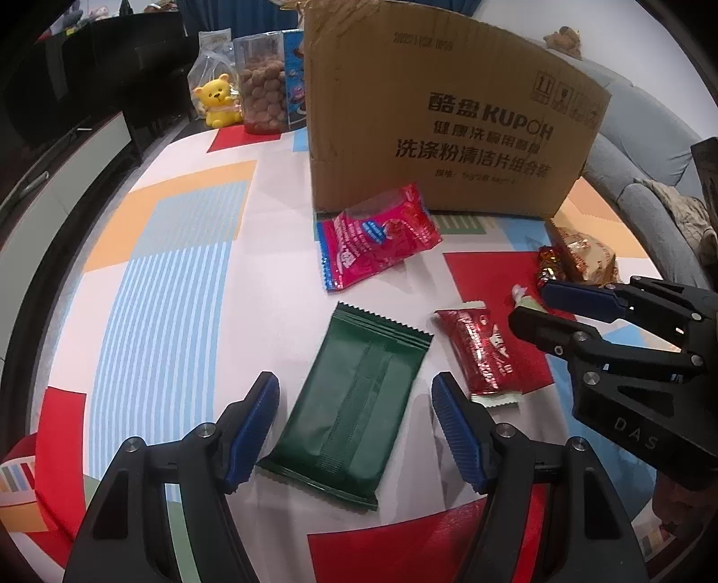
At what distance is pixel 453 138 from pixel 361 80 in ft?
0.228

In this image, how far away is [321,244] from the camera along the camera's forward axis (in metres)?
0.173

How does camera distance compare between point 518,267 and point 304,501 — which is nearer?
point 304,501

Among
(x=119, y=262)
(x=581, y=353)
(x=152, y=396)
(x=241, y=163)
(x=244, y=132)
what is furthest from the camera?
(x=244, y=132)

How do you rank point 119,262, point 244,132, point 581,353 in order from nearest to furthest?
point 581,353 < point 119,262 < point 244,132

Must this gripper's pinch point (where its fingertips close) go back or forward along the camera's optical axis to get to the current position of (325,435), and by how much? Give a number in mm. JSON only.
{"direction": "back", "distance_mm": 24}

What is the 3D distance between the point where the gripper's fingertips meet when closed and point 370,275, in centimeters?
6.3

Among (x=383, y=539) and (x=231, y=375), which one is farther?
(x=231, y=375)

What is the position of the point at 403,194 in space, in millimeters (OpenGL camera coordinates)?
(29, 67, -157)

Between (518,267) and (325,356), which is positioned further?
(518,267)

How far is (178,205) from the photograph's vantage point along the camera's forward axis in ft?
0.676

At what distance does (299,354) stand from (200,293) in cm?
7.8

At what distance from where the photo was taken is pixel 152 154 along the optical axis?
45.89 inches

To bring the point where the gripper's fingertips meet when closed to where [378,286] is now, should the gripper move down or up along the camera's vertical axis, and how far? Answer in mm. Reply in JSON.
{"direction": "up", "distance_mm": 45}

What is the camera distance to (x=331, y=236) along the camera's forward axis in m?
0.167

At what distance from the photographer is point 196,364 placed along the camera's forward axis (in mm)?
130

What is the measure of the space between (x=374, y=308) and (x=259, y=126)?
0.946ft

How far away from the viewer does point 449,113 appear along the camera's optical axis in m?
0.129

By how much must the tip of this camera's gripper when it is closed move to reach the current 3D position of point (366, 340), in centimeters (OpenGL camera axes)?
(0.5, 1.7, -0.4)

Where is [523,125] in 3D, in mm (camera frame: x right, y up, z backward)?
(114, 122, -132)

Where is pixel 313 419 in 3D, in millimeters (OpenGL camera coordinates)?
(-18, -49, -110)

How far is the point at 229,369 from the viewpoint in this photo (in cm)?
13.0

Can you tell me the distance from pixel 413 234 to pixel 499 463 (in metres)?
0.116

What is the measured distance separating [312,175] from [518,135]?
0.145m

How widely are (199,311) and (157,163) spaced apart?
0.283 m

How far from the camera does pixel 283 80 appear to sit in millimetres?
231

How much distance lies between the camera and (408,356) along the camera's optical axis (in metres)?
0.132
